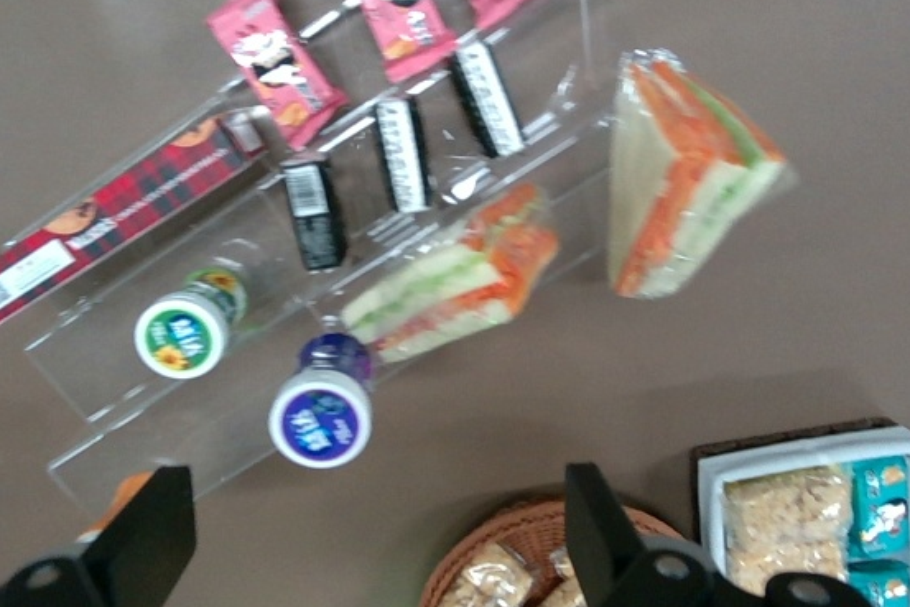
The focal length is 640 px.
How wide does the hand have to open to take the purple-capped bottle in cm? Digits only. 5.3
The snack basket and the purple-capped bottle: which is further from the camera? snack basket
